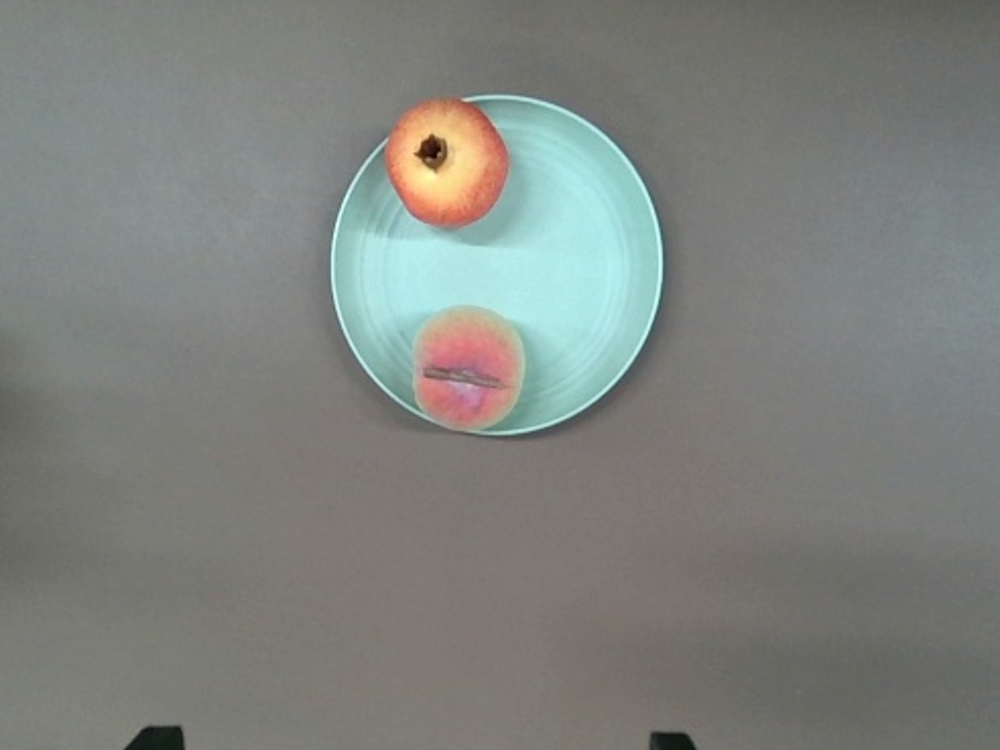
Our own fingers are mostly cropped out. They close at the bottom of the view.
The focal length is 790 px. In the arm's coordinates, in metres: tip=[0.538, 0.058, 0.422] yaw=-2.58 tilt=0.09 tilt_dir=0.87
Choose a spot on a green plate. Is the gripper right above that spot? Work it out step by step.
Green plate: at (584, 257)
Where the gripper would land: (504, 462)
Gap right in the picture ≈ 0.057 m
Gap up in the picture ≈ 0.145 m
Picture right, in the arm's axes = (cos(yaw), sin(yaw)) = (cos(-2.58), sin(-2.58)) = (-0.846, -0.533)
Picture up, in the arm's axes = (-sin(yaw), cos(yaw)) = (0.533, -0.846)
Move = gap right * picture right + gap up * picture up = 0.057 * (-0.846, -0.533) + 0.145 * (0.533, -0.846) = (0.029, -0.153) m
Target = tip + move = (0.538, 0.058) + (0.029, -0.153) = (0.567, -0.095) m
Length of the move = sqrt(0.029^2 + (-0.153)^2) = 0.156 m
Lined up (within 0.02 m)? 0.156 >= 0.02, so no
